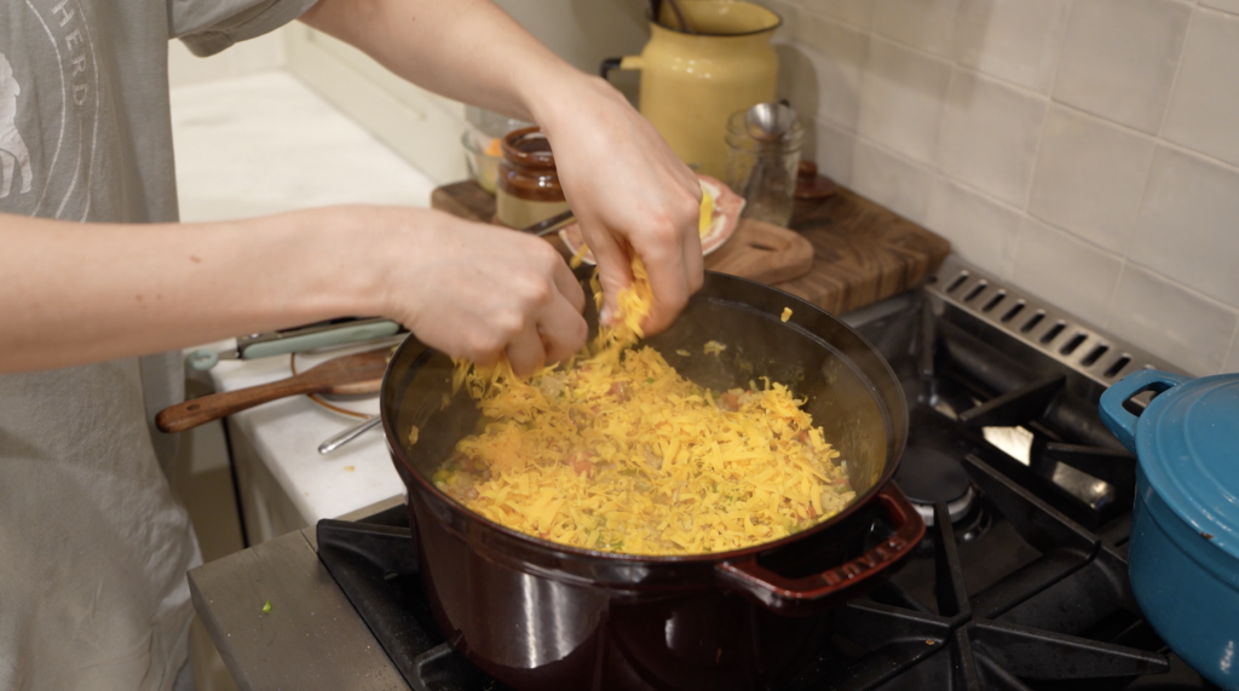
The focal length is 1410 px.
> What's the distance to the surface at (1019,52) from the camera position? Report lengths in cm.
93.7
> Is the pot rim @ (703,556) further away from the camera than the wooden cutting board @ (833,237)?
No.
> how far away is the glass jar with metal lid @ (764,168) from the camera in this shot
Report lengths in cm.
104.8
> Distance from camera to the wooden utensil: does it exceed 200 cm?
No.
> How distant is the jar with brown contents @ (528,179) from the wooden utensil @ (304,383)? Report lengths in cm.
23.2
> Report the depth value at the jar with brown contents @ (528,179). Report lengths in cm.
102.9
